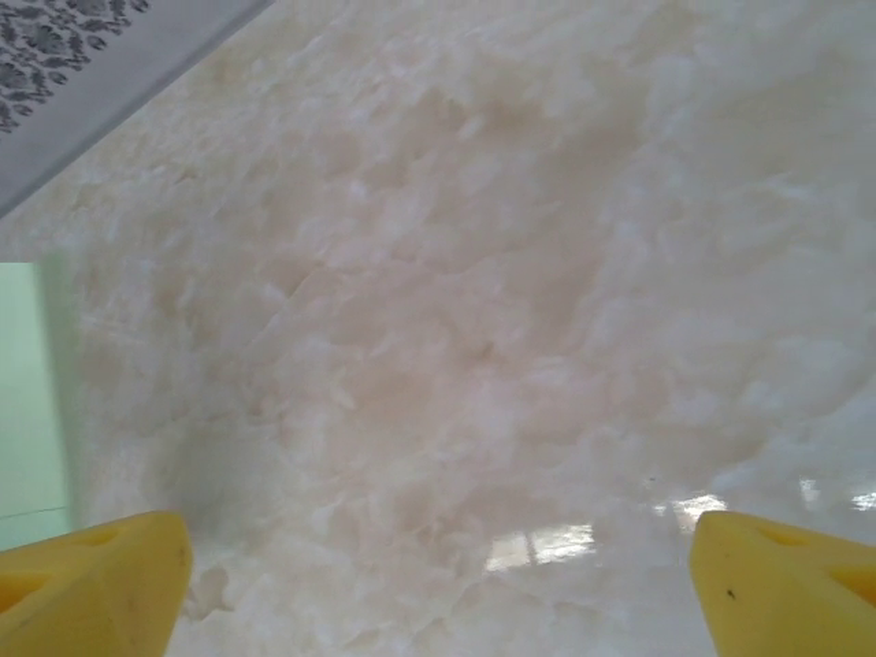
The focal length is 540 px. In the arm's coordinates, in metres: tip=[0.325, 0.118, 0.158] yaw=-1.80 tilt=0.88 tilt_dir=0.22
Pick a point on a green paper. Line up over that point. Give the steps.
Green paper: pixel (25, 397)
Spot straight below the gripper: (610, 521)
Offset right in the picture ≈ -0.184 m
Offset up in the picture ≈ 0.045 m
Picture right, in the arm's axes = (cos(yaw), sin(yaw)) = (cos(-1.80), sin(-1.80)) = (-0.227, -0.974)
Picture up, in the arm's axes = (-sin(yaw), cos(yaw)) = (0.974, -0.227)
Move = offset right * picture right + offset up * picture up = -0.184 * (-0.227, -0.974) + 0.045 * (0.974, -0.227) = (0.086, 0.169) m
New position = tip + move = (0.325, 0.118) + (0.086, 0.169) = (0.411, 0.287) m
Distance to move = sqrt(0.086^2 + 0.169^2) = 0.190 m
Lined up already (within 0.02 m)? 0.190 >= 0.02, so no
